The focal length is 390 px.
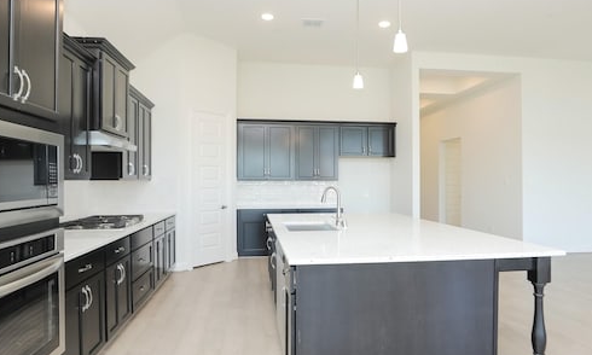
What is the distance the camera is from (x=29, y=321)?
1.73 m

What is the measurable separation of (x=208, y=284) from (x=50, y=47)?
11.0 ft

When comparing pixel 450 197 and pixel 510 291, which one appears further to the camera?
pixel 450 197

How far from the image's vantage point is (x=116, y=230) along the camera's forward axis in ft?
10.5

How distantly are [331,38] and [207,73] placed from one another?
1893 millimetres

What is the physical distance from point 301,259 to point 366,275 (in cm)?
39

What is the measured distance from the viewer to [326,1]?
445 cm

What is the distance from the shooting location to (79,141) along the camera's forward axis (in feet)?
10.0

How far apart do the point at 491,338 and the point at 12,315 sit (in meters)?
2.35

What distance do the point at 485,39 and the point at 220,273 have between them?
496cm

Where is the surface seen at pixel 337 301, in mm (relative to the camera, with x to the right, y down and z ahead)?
(225, 660, 2052)

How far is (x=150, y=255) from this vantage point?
3.97 metres

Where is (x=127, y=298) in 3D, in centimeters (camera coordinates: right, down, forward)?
(-140, 101, 327)

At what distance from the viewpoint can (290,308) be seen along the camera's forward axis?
2.14m

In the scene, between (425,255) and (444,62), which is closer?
(425,255)

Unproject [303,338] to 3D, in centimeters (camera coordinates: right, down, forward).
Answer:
(4, 85, 203)

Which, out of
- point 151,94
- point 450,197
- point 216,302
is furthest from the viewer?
point 450,197

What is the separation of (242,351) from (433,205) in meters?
7.21

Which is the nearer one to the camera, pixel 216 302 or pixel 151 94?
pixel 216 302

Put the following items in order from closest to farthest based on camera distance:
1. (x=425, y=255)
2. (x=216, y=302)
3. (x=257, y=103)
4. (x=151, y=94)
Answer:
(x=425, y=255), (x=216, y=302), (x=151, y=94), (x=257, y=103)

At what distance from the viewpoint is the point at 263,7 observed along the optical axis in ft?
15.2

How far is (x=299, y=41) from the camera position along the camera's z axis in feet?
18.8

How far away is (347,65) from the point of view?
6.86 m
